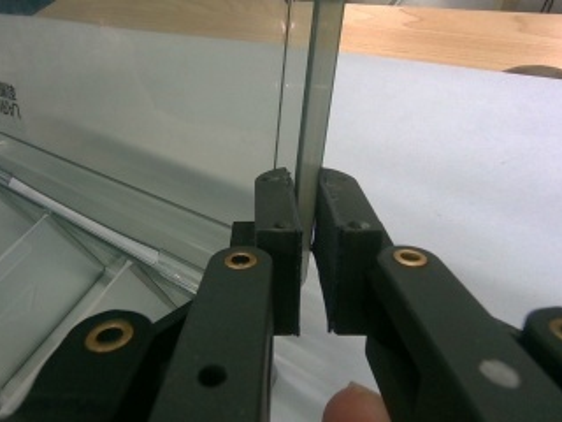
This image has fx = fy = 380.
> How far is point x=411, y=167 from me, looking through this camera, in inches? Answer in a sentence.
Seen from the camera, point x=411, y=167 lies at a depth of 6.9 inches.
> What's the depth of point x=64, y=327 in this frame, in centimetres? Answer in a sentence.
Point x=64, y=327 sits 15.9 centimetres from the camera.
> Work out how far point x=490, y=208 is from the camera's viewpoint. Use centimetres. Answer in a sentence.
Point x=490, y=208 lies at roughly 15.5 centimetres from the camera.
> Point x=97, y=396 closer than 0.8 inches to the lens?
no
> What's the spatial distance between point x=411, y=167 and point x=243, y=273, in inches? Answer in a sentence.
A straight line from point x=411, y=167 to point x=243, y=273 would be 5.1 inches long.
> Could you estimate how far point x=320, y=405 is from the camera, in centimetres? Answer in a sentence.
Point x=320, y=405 lies at roughly 12.4 centimetres from the camera.
